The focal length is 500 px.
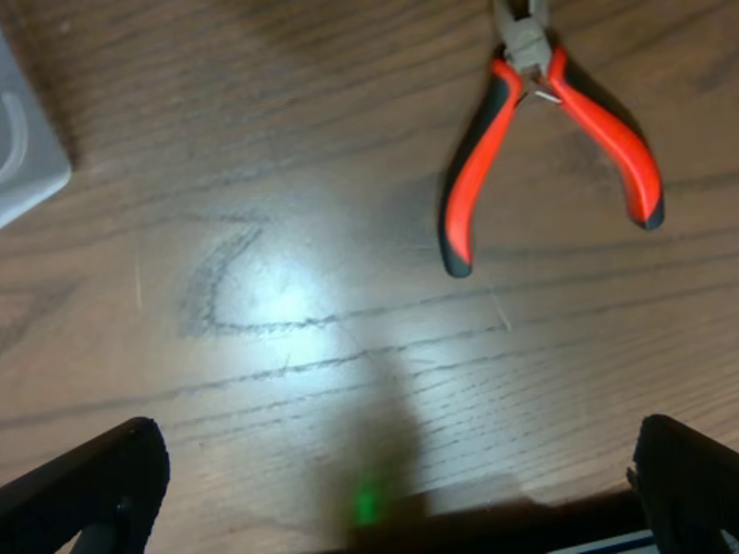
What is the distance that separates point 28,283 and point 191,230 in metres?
0.075

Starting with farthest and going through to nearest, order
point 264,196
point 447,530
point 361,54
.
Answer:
point 447,530, point 264,196, point 361,54

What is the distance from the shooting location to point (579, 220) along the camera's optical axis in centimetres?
20.2

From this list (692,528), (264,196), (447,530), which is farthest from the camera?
(447,530)

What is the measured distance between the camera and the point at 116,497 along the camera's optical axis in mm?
82

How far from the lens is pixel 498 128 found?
0.573 feet

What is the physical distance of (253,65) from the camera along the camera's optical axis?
0.584ft

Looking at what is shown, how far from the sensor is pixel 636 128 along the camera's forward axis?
186 mm

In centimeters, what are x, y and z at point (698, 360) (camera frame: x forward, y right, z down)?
(23.1, 15.7, 4.0)

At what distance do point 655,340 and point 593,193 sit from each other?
82 mm

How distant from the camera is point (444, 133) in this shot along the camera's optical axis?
187 mm

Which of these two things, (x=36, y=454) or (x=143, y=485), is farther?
(x=36, y=454)

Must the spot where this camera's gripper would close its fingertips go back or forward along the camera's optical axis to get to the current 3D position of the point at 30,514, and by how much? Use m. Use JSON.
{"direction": "back", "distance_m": 0.031}

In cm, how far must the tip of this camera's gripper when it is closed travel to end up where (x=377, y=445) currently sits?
16.5

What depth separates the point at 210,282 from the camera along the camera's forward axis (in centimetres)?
21.4

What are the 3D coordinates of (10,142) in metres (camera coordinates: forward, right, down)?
(0.188, -0.132, -0.050)

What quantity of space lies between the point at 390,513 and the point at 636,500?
137 mm

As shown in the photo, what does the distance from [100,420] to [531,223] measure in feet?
0.720

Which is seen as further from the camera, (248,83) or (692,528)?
(248,83)

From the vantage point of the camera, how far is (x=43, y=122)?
0.184 metres

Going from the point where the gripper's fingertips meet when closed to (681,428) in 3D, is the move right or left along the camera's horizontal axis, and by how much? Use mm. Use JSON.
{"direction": "right", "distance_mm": 49}

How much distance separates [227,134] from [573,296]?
0.519 ft

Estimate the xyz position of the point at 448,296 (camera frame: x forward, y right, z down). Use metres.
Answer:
(0.217, 0.035, 0.008)

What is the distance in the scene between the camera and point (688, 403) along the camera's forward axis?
241 millimetres

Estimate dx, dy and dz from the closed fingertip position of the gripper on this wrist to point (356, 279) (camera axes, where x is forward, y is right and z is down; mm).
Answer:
(118, -9, -33)

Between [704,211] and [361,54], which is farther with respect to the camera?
[704,211]

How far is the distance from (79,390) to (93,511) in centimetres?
18.6
